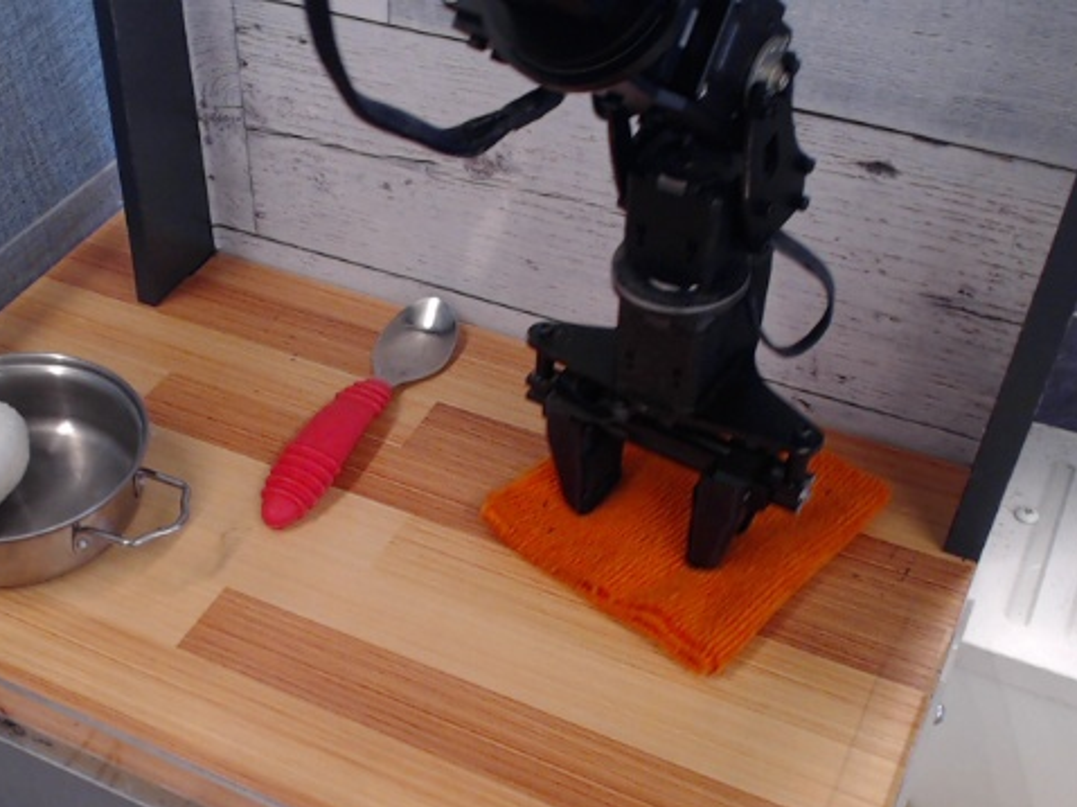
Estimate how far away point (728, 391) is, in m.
0.439
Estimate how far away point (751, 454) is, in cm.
43.3
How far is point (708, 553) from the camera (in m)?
0.453
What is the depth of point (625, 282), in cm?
40.6
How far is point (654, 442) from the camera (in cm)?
45.2
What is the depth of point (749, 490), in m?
0.433
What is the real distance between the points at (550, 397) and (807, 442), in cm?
9.2
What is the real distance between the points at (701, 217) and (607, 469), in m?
0.127
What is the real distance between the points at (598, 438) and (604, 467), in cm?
2.3
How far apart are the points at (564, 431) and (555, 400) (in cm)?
1.1
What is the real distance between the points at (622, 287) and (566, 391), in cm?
6.4
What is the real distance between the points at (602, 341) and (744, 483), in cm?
7.1
